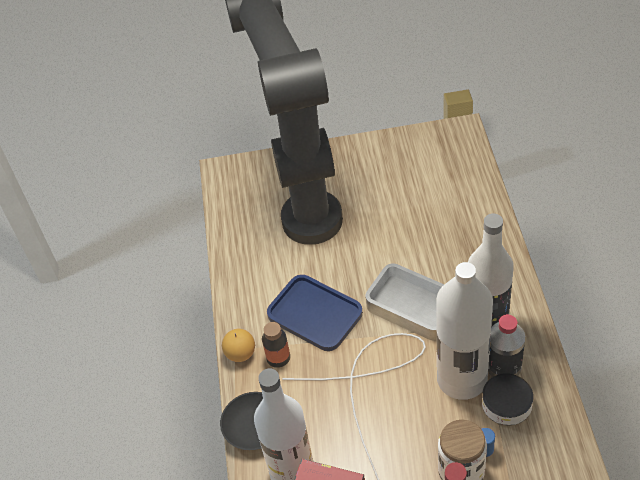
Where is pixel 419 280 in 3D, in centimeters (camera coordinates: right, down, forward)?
(18.6, 7.6, 185.9)

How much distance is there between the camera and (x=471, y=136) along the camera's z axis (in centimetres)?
211.7

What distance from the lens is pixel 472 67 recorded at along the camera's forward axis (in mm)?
3610

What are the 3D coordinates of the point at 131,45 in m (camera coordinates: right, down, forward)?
(-0.732, -0.755, 3.870)

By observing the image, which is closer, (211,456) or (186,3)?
(211,456)

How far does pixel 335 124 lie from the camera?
137.40 inches

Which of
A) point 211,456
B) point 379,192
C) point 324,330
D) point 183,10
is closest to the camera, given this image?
point 324,330

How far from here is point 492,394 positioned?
1.68 m

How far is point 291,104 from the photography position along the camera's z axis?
1654mm

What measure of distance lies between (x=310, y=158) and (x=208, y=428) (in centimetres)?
121.1

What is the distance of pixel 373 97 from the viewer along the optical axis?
11.676 ft

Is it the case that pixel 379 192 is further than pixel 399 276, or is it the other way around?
pixel 379 192

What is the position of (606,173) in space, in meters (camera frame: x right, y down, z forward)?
(0.929, -0.216, 3.231)

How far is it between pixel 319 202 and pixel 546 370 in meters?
0.53

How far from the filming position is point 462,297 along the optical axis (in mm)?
1524

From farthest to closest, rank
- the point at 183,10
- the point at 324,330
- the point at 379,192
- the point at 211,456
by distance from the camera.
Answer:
the point at 183,10 > the point at 211,456 > the point at 379,192 > the point at 324,330

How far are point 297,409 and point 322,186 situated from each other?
1.748 ft

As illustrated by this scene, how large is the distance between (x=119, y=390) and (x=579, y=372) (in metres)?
1.31

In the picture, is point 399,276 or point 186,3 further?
point 186,3

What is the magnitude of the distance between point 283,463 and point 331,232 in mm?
548

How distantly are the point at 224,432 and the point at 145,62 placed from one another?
93.72 inches

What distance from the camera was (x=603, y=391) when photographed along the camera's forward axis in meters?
2.73

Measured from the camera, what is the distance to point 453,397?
1.72m
